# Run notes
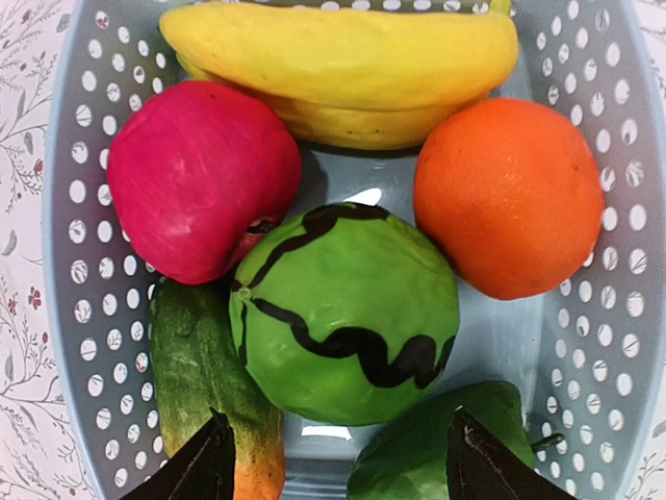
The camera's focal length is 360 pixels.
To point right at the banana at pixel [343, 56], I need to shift 0.2 cm right and 9.8 cm up.
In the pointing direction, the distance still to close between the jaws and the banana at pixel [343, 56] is 5.3 cm.
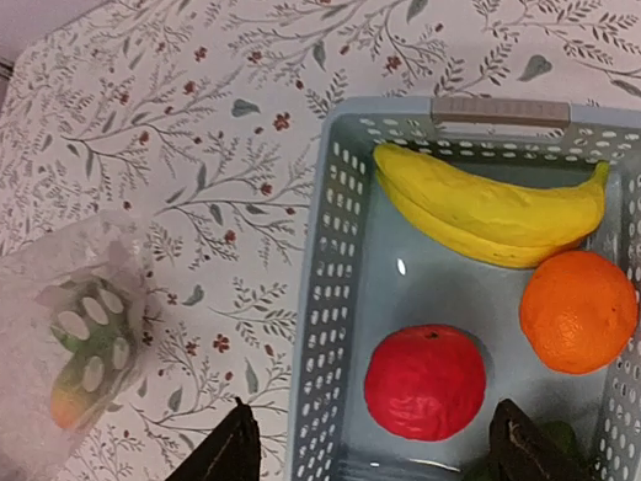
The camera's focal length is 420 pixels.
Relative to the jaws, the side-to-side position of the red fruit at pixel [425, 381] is 3.1 cm right.
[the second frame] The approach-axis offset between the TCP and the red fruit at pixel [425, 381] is 9.3 cm.
